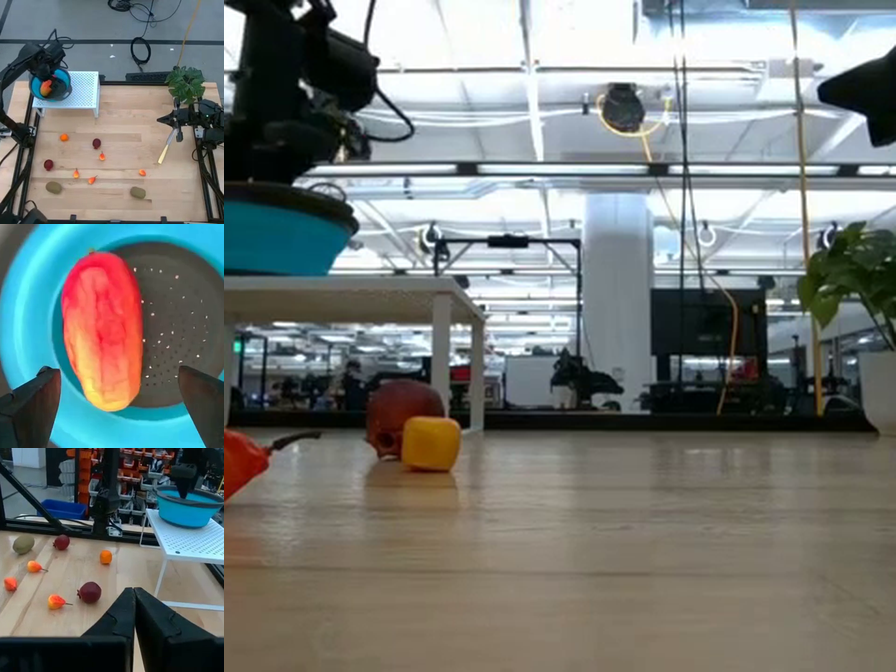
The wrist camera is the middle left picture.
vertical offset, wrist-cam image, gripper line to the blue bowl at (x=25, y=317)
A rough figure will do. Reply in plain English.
In the tool frame, the up-or-down offset from the tool line to the blue bowl at (x=25, y=317) is 2 centimetres up.
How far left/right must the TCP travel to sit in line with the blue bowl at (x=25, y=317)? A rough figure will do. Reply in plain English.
Seen from the wrist camera, the blue bowl at (x=25, y=317) is offset from the fingertips by 6 centimetres left.
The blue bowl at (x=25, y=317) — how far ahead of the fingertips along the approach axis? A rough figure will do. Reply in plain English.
Along the tool axis, the blue bowl at (x=25, y=317) sits beyond the tool tip by 4 centimetres.
